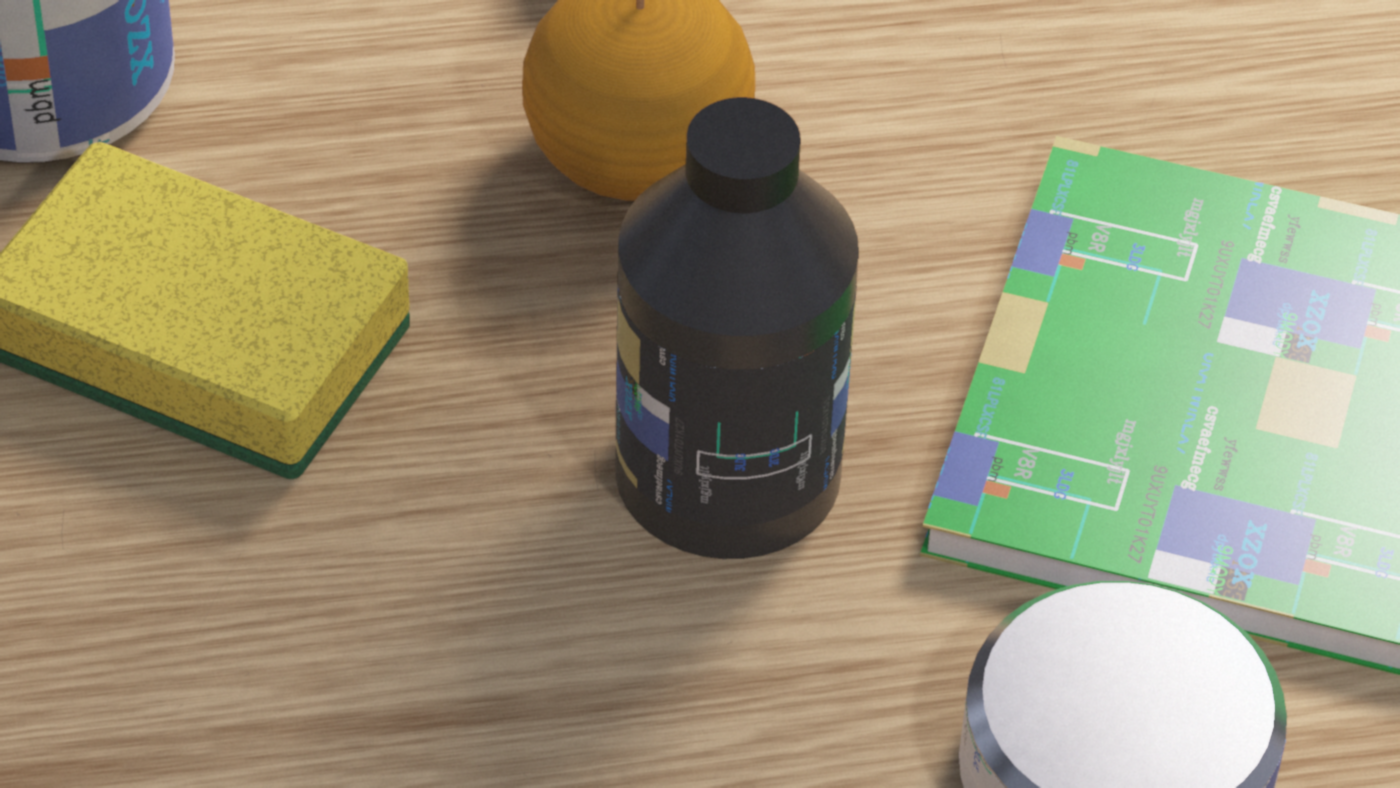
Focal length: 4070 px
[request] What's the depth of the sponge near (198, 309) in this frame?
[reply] About 116.4 cm.
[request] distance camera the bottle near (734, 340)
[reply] Roughly 107.5 cm from the viewpoint.
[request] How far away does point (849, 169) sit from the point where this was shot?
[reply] About 124.7 cm.
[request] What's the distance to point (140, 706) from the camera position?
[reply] Close to 110.7 cm.
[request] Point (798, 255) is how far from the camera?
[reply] About 107.4 cm.
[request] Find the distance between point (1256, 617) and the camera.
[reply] It's about 112.7 cm away.
